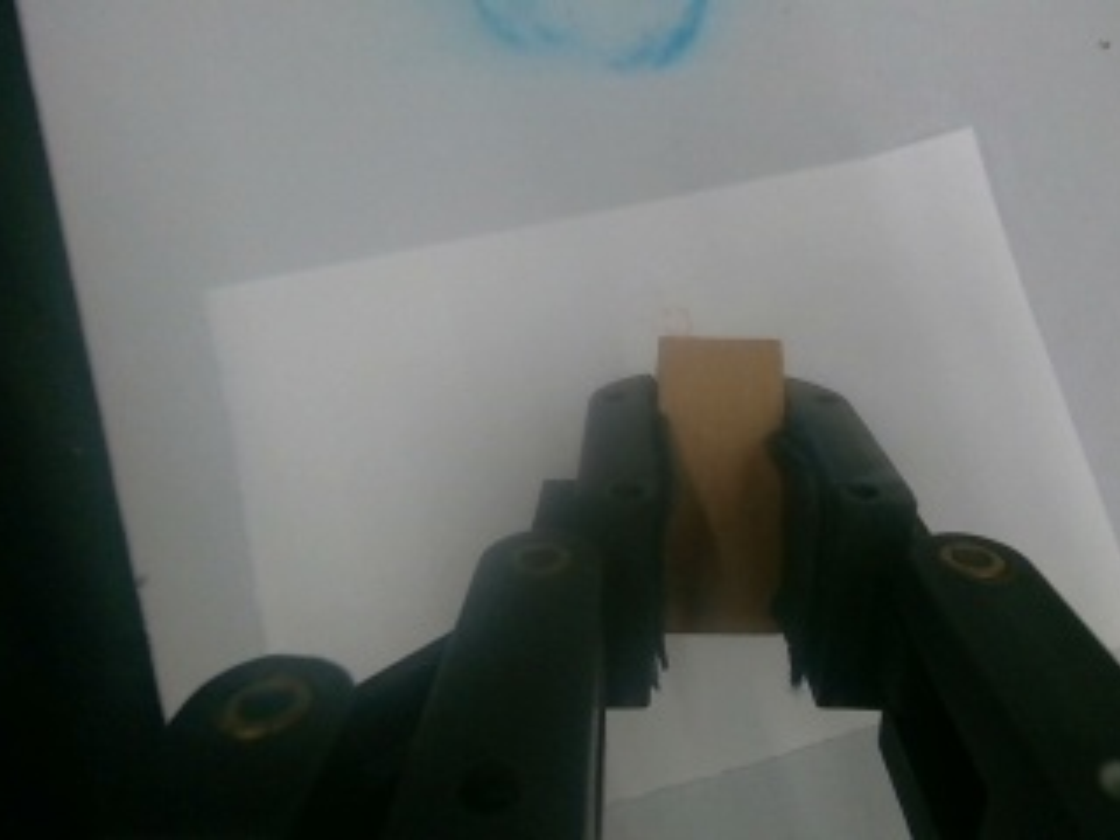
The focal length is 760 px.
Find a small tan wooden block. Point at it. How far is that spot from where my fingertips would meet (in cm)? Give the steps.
Where the fingertips would meet: pixel (709, 463), depth ≈ 11.2 cm
Small tan wooden block: pixel (719, 376), depth ≈ 10.2 cm
Forward = object depth - fingertip depth = 10.2 - 11.2 = -1.0 cm
Right of the fingertips ≈ 0.0 cm
Down from the fingertips ≈ -1.2 cm
Distance = √(forward² + right² + down²) = √((-1.0)² + 0.0² + (-1.2)²) = 1.6 cm
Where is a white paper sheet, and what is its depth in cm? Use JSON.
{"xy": [418, 362], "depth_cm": 13.6}
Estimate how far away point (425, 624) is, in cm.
12.8
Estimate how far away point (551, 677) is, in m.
0.06
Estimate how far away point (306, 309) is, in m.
0.14
